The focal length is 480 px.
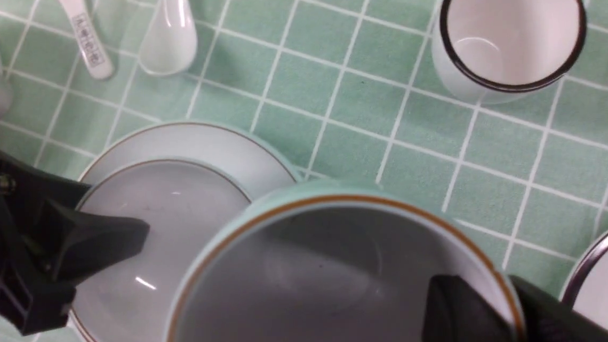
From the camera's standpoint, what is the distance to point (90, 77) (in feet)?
1.171

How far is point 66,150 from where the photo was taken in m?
0.352

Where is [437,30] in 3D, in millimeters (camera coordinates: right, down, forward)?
(75, -79, 279)

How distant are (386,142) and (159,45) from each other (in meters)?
0.178

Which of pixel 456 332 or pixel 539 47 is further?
pixel 539 47

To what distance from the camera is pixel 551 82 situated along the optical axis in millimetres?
259

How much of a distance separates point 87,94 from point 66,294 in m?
0.184

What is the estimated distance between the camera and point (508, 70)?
32.0cm

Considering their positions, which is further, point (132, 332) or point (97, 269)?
point (132, 332)

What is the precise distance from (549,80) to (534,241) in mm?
118

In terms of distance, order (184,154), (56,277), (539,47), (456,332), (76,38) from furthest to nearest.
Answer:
(76,38)
(184,154)
(539,47)
(56,277)
(456,332)

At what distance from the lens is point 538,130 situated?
333 millimetres

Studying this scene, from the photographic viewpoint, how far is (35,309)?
0.677ft

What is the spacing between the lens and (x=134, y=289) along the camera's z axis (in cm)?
29.6

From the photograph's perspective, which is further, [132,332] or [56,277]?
[132,332]

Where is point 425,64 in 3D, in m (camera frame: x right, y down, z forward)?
(0.085, -0.075, 0.343)

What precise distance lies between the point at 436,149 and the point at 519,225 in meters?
0.075

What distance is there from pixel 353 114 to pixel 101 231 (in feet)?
0.597

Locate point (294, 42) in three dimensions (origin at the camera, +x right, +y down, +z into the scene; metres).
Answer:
(-0.007, -0.092, 0.351)

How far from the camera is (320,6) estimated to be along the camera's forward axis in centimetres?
35.3

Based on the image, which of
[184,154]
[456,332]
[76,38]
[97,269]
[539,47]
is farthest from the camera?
[76,38]

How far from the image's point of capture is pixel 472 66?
0.332m

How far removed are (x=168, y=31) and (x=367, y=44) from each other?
144mm
